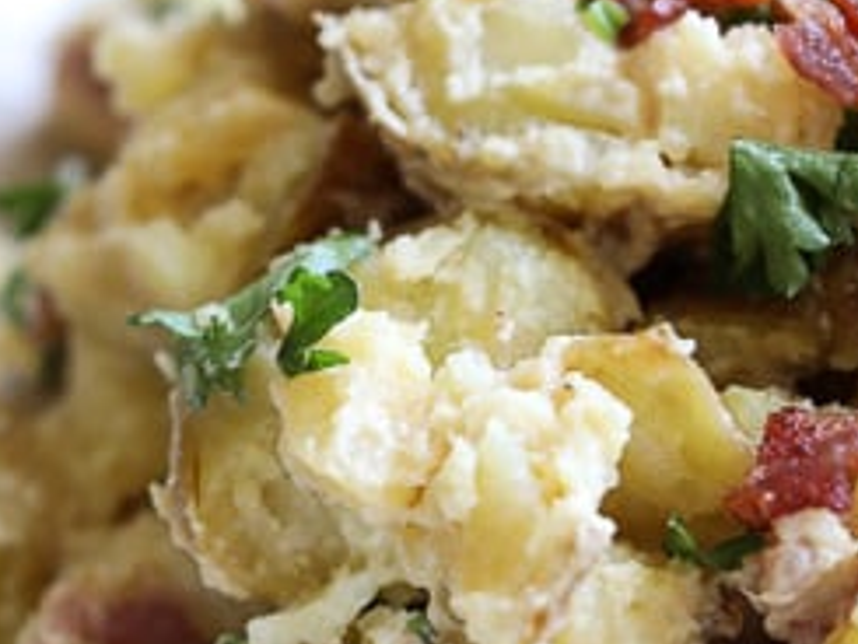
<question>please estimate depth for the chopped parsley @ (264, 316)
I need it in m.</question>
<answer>0.47</answer>
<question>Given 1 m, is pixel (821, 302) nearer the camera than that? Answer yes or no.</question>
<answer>Yes</answer>
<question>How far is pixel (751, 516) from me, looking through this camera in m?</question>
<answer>0.46</answer>
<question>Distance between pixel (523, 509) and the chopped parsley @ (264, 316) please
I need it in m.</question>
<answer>0.03</answer>
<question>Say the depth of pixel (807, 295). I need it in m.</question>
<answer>0.48</answer>
